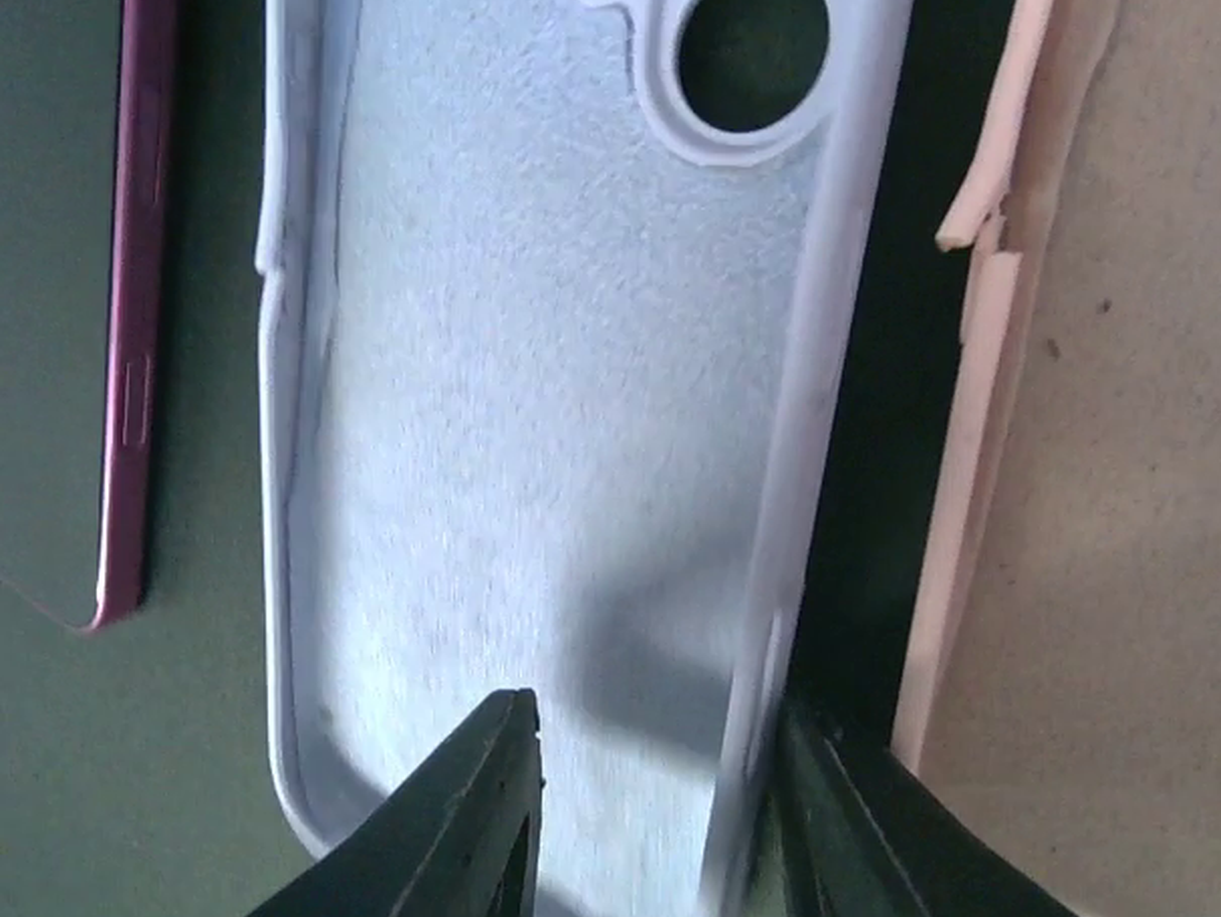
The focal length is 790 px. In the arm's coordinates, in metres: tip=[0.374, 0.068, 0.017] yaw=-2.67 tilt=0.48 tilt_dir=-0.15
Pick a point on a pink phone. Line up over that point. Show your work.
Pink phone: at (87, 47)
Where the gripper would land: (669, 716)
Offset right in the image: about -0.089 m
Offset up in the image: about 0.088 m
Image right, in the arm's axes = (cos(yaw), sin(yaw)) = (cos(-2.67), sin(-2.67)) = (-0.891, -0.454)
Image up, in the arm's axes = (-sin(yaw), cos(yaw)) = (0.454, -0.891)
Move = offset right * image right + offset up * image up = -0.089 * (-0.891, -0.454) + 0.088 * (0.454, -0.891) = (0.119, -0.038) m
New position = tip + move = (0.374, 0.068) + (0.119, -0.038) = (0.493, 0.030) m
Length of the move = sqrt(0.119^2 + (-0.038)^2) = 0.125 m
Lined up to begin with (within 0.02 m)? 0.125 >= 0.02, so no
